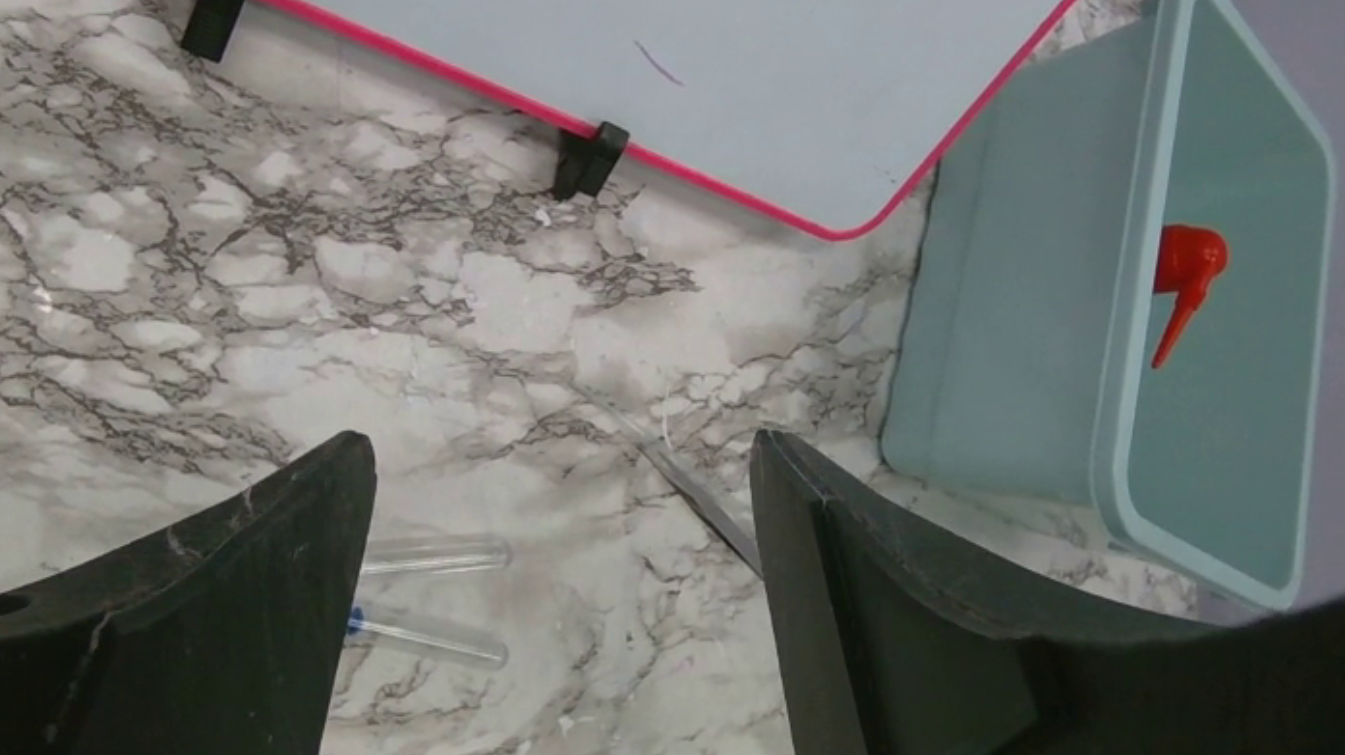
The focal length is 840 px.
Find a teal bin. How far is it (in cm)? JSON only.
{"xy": [1148, 132], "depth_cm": 38.9}
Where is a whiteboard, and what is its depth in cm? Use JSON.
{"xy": [783, 16], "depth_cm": 33.3}
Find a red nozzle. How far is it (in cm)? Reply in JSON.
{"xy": [1193, 255], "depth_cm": 39.7}
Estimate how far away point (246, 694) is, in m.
0.092
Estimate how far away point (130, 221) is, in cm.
28.1
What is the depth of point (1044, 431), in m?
0.385
